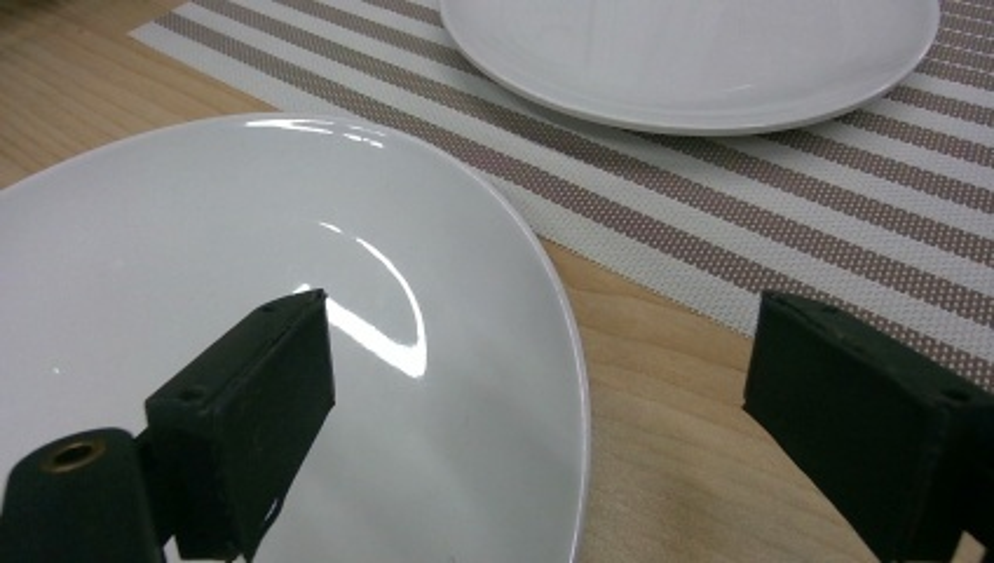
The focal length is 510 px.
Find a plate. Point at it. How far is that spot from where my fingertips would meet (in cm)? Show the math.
Where the fingertips would meet: pixel (535, 310), depth: about 11.2 cm
Plate: pixel (678, 66), depth: about 20.5 cm
Forward = object depth - fingertip depth = 20.5 - 11.2 = 9.3 cm
Right of the fingertips: about 6.5 cm
Down from the fingertips: about -9.3 cm
Straight-line distance = sqrt(forward^2 + right^2 + down^2) = sqrt(9.3^2 + 6.5^2 + (-9.3)^2) = 14.7 cm
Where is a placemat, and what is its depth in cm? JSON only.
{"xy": [833, 212], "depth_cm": 16.5}
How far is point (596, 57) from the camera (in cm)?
21.2
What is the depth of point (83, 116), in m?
0.219
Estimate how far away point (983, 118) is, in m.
0.185
